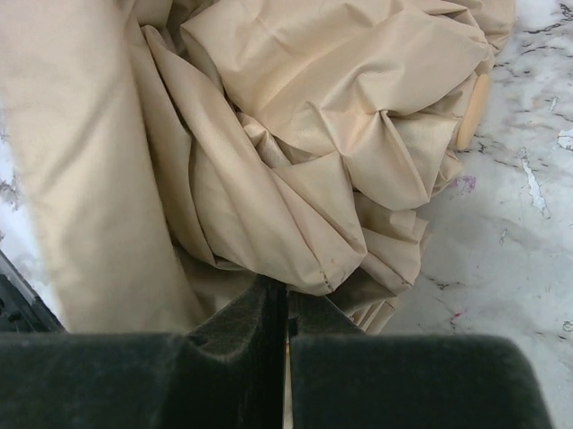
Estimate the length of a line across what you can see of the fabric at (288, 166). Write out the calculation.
Physical span ≈ 11.5 cm
Edge pixels: (17, 166), (459, 166)
Span in pixels = 459 - 17 = 442 px
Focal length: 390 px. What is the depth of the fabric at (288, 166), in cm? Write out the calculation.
Distance from the camera = focal length × physical span / span in pixels = 390 × 11.5 / 442 = 10.1 cm
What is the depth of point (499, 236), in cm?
12.9
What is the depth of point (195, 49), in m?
0.11
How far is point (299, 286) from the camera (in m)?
0.10
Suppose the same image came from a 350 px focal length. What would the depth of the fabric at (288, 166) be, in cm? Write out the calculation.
Distance from the camera = focal length × physical span / span in pixels = 350 × 11.5 / 442 = 9.1 cm
